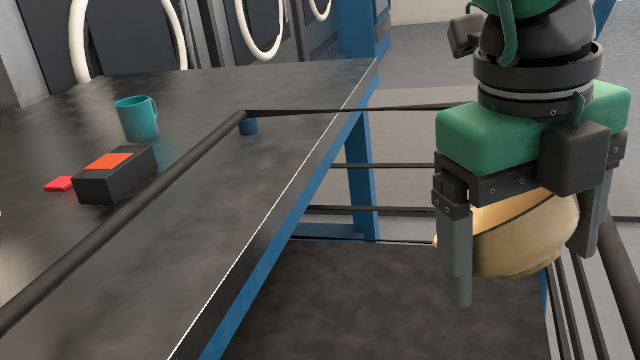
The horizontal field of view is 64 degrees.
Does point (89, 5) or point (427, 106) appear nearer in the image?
point (427, 106)

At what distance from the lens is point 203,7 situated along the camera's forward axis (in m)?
2.587

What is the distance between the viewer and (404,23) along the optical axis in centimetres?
695.9

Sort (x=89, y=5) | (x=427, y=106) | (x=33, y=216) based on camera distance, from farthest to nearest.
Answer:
1. (x=89, y=5)
2. (x=427, y=106)
3. (x=33, y=216)

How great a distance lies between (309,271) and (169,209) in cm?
35.6

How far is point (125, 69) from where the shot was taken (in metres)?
1.965

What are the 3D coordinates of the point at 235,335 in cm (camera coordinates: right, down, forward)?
(-15.0, 27.5, 91.4)

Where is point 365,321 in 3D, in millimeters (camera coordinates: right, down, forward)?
(80, 248, 903)

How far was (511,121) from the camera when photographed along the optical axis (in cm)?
28.7

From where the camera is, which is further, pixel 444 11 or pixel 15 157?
pixel 444 11

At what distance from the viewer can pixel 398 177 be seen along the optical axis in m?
2.790

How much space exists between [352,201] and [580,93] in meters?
1.404

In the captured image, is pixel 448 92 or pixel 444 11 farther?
pixel 444 11

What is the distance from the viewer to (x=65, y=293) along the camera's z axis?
639mm

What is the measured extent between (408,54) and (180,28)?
353.4cm

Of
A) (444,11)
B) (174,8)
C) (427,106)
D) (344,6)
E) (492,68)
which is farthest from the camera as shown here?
(444,11)

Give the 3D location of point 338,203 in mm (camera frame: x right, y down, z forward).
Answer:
(94, 119, 2614)

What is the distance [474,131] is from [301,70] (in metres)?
1.279

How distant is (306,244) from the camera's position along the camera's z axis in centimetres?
115.1

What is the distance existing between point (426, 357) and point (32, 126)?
1.144m

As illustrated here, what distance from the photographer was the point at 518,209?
1.365 feet

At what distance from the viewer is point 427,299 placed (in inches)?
36.76

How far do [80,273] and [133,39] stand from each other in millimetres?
1548
